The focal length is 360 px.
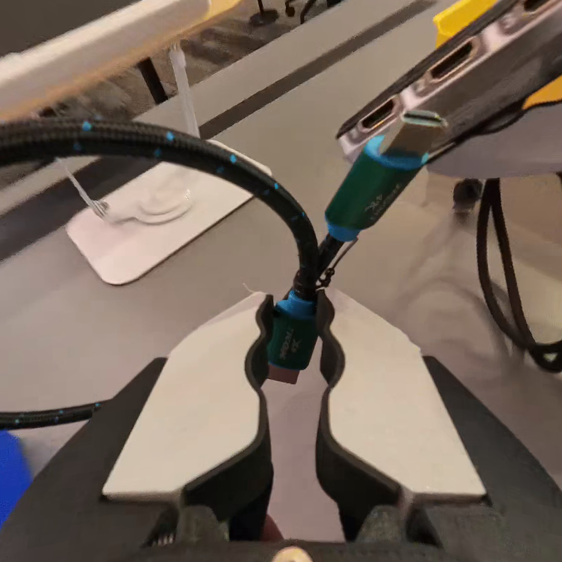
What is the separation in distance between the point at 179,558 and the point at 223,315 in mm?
70

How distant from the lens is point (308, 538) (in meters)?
0.194

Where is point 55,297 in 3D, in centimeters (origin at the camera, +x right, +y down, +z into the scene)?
(-23.6, 2.4, 38.8)

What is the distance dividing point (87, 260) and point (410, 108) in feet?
1.278

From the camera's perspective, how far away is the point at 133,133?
0.254 ft

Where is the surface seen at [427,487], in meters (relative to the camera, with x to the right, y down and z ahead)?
(0.026, 0.037, 0.058)

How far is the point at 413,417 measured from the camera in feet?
0.237

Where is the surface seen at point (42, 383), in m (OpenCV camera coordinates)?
(-0.209, 0.094, 0.315)

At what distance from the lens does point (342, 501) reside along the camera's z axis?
6.8cm

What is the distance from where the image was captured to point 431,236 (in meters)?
0.329

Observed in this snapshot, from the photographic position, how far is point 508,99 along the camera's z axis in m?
0.136

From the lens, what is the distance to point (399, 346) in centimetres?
9.4

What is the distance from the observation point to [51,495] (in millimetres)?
60

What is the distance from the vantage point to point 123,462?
0.212ft
